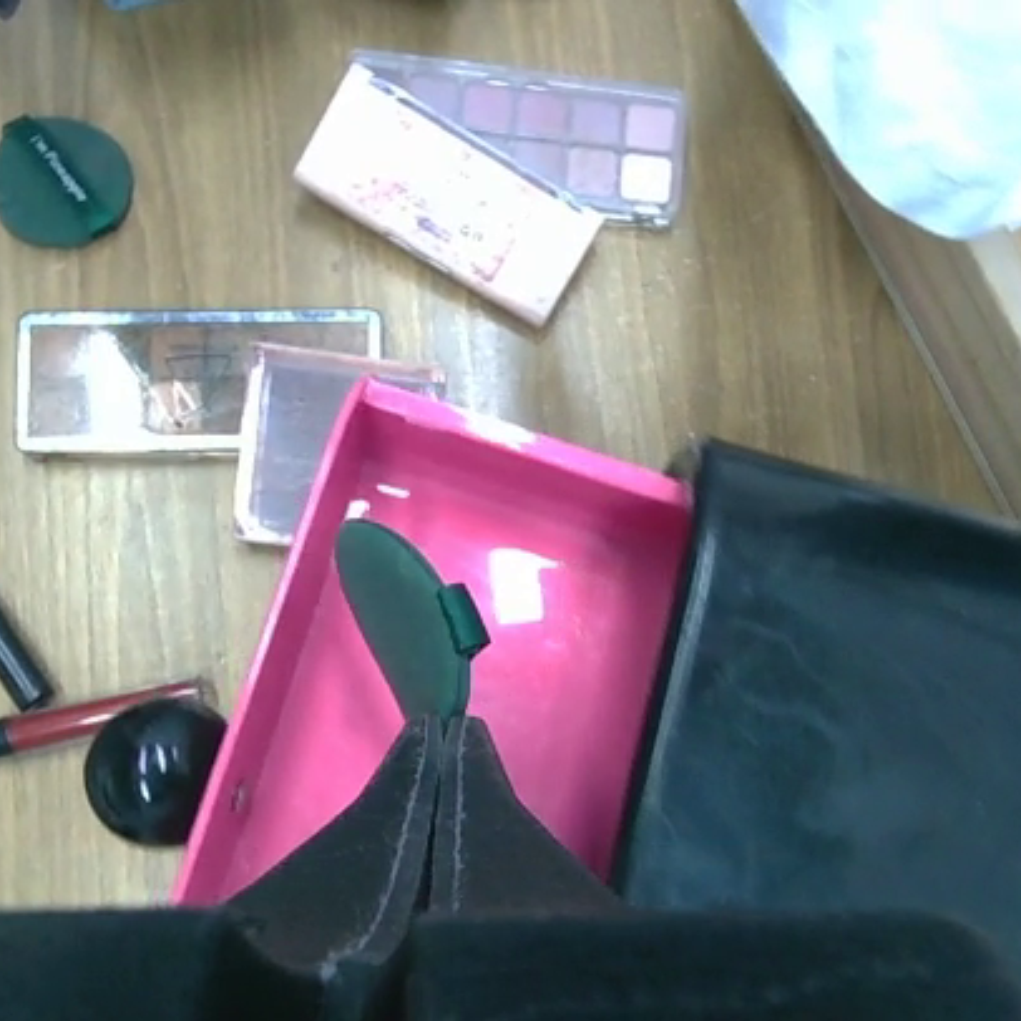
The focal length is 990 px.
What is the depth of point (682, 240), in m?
0.378
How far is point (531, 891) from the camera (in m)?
0.083
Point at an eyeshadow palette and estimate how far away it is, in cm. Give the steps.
Pixel: (119, 383)
Opposite edges: (199, 313), (200, 454)
Size in the image = √((200 - 199)² + (454 - 313)²) = 141 px
Physical size ≈ 5.1 cm
Depth = focal length · physical size / size in the image = 990 · 5.1 / 141 = 35.8 cm
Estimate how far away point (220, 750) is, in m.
0.192
